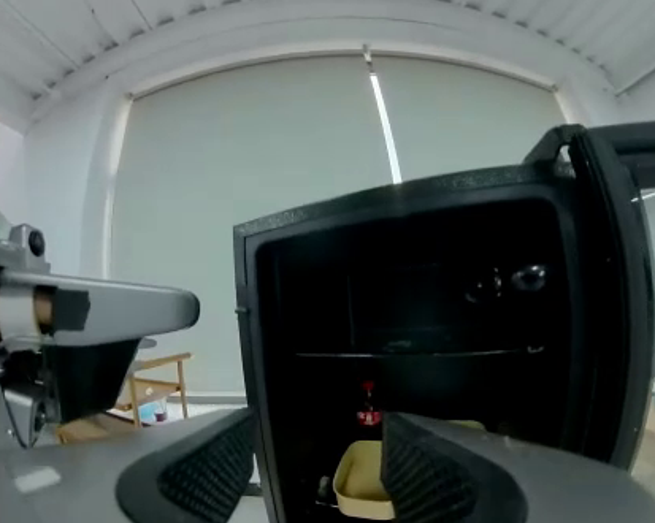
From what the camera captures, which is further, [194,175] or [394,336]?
[194,175]

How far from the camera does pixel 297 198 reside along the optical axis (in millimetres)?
1245

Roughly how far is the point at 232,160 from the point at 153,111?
86.0cm

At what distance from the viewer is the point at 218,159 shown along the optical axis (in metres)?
1.276

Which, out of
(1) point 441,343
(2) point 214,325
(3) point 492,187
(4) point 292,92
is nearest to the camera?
(3) point 492,187

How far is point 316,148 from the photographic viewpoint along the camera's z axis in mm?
1292

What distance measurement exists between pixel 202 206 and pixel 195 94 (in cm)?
87.6

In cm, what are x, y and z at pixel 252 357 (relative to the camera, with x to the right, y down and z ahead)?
(-8.9, 11.3, 26.0)

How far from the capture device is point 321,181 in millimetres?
1262

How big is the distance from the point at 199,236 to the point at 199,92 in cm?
105.1

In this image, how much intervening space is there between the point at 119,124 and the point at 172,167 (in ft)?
2.340

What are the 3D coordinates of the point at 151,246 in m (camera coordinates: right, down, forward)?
(-1.019, -0.117, 1.200)

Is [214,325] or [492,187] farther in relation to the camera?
[214,325]

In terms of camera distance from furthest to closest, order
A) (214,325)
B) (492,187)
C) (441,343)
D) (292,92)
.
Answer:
(292,92)
(214,325)
(441,343)
(492,187)

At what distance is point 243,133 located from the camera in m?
1.302

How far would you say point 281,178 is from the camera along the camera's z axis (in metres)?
1.260

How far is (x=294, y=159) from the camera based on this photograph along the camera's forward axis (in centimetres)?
127.9

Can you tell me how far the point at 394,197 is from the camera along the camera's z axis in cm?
22.8

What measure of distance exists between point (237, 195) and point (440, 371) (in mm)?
1228

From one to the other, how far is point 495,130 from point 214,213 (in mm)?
1823

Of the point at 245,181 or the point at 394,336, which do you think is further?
the point at 245,181

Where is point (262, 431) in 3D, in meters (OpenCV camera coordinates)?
(-0.078, 0.208, 0.240)

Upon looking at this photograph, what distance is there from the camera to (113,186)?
126.2 centimetres
